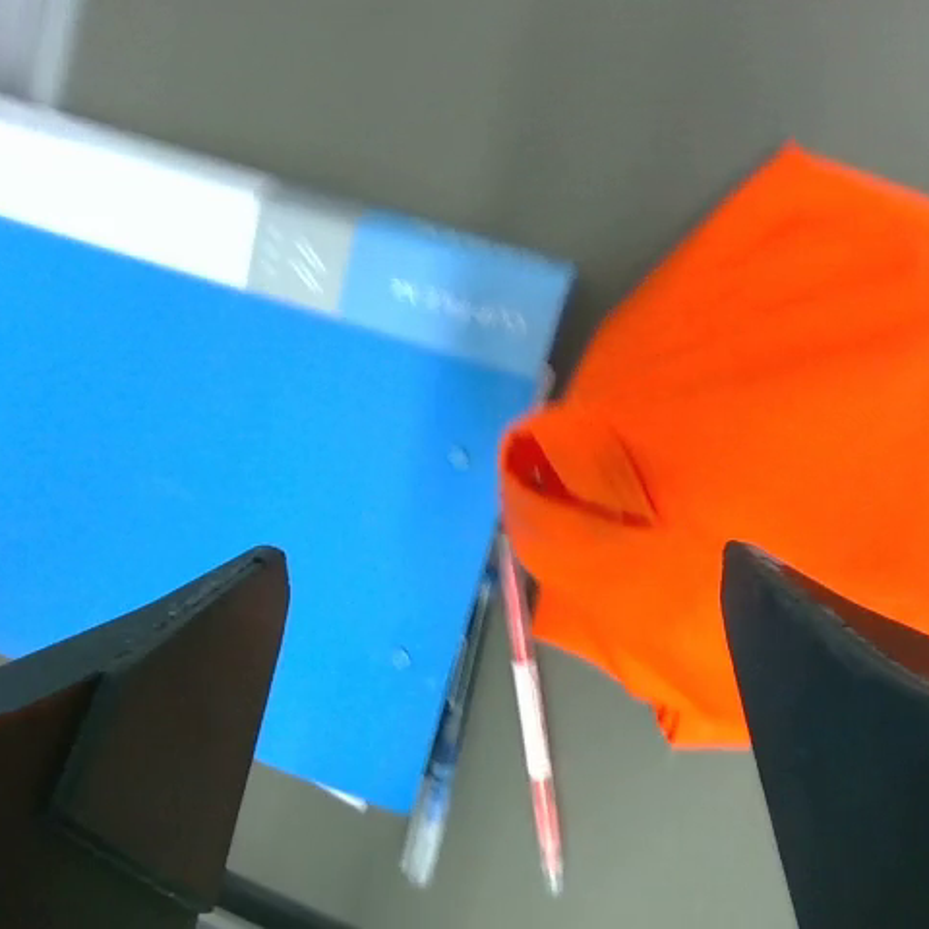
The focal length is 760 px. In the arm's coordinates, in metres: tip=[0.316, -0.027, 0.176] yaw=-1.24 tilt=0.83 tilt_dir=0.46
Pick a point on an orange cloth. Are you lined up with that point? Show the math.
Orange cloth: pixel (854, 382)
Where the gripper would land if it went straight down: (550, 509)
Error right in the picture ≈ 0.102 m
Error up in the picture ≈ 0.042 m
Picture right, in the arm's axes = (cos(yaw), sin(yaw)) = (cos(-1.24), sin(-1.24)) = (0.325, -0.946)
Picture up, in the arm's axes = (-sin(yaw), cos(yaw)) = (0.946, 0.325)
Move = error right × picture right + error up × picture up = 0.102 × (0.325, -0.946) + 0.042 × (0.946, 0.325) = (0.073, -0.083) m
Goal = tip + move = (0.316, -0.027) + (0.073, -0.083) = (0.389, -0.110) m
Distance to move = √(0.073² + (-0.083)²) = 0.111 m
Lined up (within 0.02 m)? 0.111 ≥ 0.02, so no
